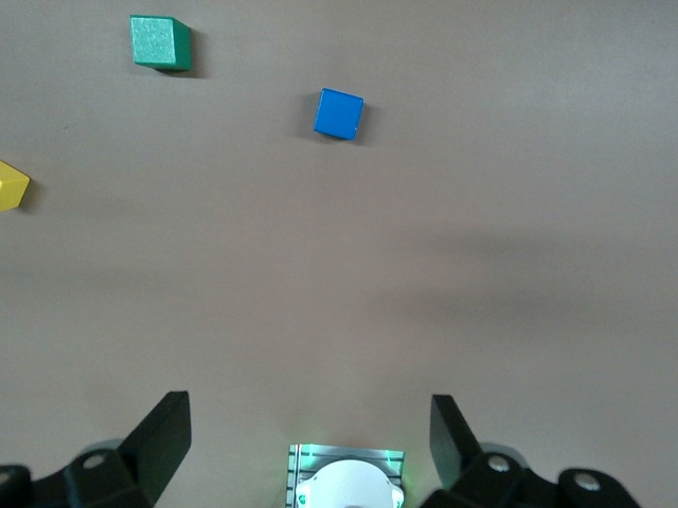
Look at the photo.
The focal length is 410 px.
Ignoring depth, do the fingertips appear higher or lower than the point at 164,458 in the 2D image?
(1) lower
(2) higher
(2)
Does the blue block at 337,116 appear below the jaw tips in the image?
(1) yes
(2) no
(2)
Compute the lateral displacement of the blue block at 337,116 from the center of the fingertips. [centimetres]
right: 0.9 centimetres
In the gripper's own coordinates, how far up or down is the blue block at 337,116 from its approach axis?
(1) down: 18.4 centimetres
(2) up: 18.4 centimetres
(2)
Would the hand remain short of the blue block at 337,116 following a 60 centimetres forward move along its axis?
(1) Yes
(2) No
(2)
